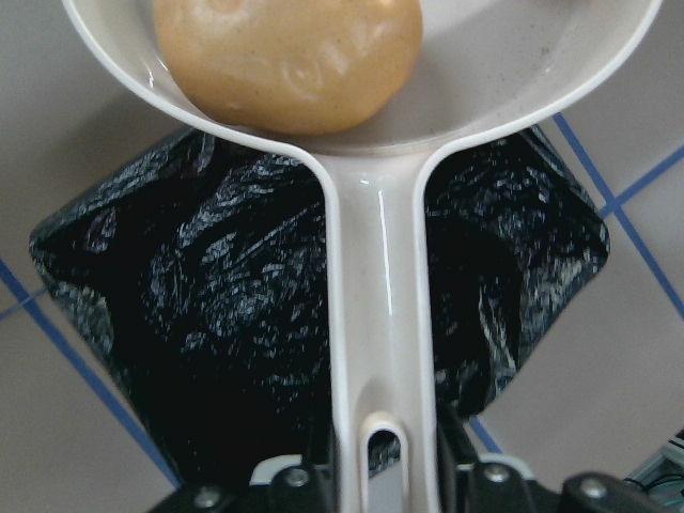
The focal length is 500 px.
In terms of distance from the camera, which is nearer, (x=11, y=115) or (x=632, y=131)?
(x=11, y=115)

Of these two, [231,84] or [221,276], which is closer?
[231,84]

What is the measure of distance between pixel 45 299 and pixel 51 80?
0.592 ft

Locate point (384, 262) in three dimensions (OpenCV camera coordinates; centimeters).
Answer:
(1.3, 0.2, 16.0)

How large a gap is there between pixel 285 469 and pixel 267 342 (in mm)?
273

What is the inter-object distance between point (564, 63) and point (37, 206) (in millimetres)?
400

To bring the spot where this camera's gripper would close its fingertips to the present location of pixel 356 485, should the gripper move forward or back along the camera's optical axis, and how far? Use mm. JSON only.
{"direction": "back", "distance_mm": 49}

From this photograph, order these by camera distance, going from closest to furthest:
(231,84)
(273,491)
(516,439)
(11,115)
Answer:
(273,491) → (231,84) → (11,115) → (516,439)

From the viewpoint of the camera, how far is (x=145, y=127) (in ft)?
1.37

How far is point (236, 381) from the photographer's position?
382mm

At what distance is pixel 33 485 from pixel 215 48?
410 mm

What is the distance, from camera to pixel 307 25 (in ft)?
0.64

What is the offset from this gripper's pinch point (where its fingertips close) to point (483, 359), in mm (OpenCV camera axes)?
(94, 21, 218)

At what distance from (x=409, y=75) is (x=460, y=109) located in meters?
0.03

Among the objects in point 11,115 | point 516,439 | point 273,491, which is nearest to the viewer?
point 273,491

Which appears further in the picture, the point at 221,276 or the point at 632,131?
the point at 632,131

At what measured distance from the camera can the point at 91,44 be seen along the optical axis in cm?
17.0

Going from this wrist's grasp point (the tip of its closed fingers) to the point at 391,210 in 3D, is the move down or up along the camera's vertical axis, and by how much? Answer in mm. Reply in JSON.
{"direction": "up", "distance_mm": 73}

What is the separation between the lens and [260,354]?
1.255 ft

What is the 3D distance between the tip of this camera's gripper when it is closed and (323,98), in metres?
0.13

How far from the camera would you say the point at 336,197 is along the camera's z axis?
0.16m

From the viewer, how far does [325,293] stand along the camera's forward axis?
382 mm

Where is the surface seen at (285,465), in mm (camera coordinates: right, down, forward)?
(-14, 49, 116)

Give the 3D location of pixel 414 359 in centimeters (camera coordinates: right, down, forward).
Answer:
(2.1, 3.1, 15.1)

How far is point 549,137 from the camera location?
0.48 metres

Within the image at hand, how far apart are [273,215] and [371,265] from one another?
22.9 centimetres

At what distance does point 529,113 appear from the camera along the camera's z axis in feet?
0.56
